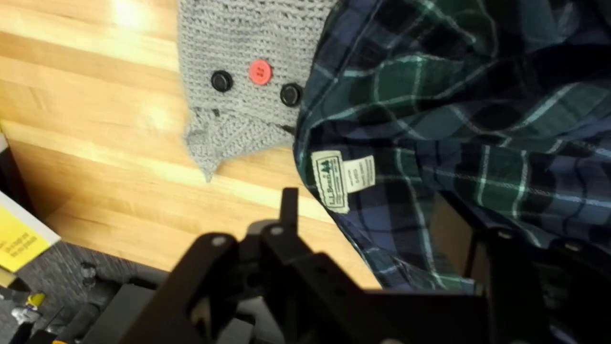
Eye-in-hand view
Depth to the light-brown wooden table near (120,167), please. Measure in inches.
15.5 in
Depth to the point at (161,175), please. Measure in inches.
15.2 in
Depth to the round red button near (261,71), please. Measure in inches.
10.9 in
